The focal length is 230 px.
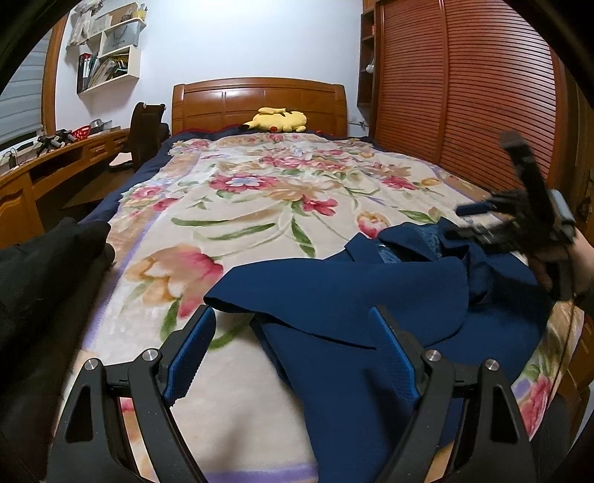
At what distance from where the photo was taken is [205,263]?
0.297 metres

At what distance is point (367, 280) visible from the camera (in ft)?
0.670

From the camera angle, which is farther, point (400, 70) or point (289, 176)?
point (400, 70)

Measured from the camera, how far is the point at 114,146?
3.613 feet

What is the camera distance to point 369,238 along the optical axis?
1.255ft

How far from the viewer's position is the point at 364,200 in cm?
53.1

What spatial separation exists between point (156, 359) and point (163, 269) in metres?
0.249

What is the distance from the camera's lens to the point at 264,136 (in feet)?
4.231

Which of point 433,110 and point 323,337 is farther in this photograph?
point 433,110

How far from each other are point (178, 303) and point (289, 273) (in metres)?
0.133

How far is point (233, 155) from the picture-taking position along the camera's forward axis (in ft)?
3.094

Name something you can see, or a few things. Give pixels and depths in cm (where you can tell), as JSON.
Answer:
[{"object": "dark chair", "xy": [146, 129], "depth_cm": 89.1}, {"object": "yellow plush toy", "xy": [279, 121], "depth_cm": 135.8}, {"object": "desk", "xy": [55, 159]}, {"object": "slatted wooden wardrobe", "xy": [464, 93]}, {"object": "navy garment", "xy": [341, 297], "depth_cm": 19.3}, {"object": "floral blanket", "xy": [259, 207], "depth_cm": 46.0}]

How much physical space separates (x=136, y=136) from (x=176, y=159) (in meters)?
0.254

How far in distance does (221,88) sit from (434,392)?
185.3 cm

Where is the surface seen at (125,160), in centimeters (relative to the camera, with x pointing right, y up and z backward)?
(-99.2, 53.5, -103.3)

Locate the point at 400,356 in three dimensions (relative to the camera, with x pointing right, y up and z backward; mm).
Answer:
(41, -40, -73)

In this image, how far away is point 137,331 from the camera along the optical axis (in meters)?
0.191

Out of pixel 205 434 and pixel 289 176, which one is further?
pixel 289 176
